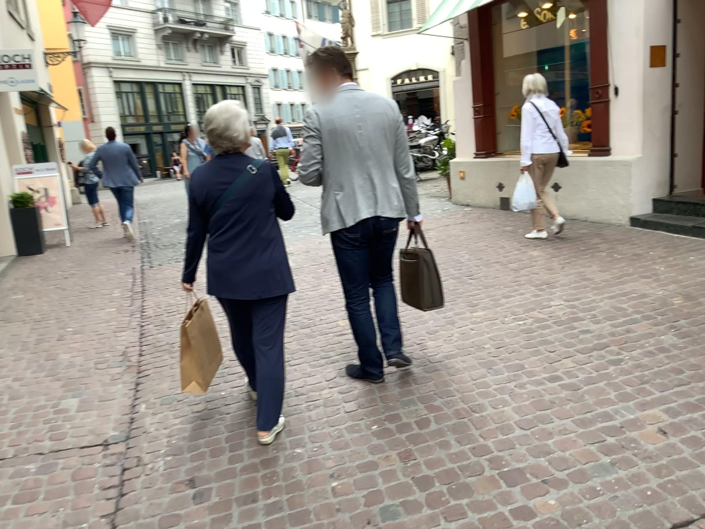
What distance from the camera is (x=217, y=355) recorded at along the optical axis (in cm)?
311

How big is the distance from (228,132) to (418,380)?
166 cm

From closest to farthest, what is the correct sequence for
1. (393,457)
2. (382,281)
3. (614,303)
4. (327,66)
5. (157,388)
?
1. (393,457)
2. (327,66)
3. (382,281)
4. (157,388)
5. (614,303)

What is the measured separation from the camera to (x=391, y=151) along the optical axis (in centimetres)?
297

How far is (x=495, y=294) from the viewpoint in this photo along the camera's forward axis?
4406mm

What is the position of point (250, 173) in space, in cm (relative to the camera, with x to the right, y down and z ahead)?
(-43, -41, 263)

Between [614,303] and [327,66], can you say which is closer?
[327,66]

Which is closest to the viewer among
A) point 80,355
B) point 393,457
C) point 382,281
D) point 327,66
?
point 393,457

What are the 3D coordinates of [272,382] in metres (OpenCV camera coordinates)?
(-0.37, 0.59, 2.90)

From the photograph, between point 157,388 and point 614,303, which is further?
point 614,303

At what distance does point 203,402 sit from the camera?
3.35 metres

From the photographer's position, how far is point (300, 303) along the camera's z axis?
16.0 ft

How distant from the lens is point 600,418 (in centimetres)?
260

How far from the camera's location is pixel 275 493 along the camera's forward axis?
2.42m

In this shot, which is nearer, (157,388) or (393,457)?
(393,457)

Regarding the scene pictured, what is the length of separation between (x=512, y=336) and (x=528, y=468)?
137 cm

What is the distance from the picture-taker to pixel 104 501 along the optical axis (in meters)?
2.53

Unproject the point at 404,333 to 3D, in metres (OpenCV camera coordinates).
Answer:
(0.39, 0.46, 3.91)

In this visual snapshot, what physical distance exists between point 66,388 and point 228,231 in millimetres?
1891

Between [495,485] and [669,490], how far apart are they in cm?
61

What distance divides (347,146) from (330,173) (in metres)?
0.16

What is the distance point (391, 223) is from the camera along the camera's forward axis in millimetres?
3047

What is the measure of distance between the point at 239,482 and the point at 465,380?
1.30 metres
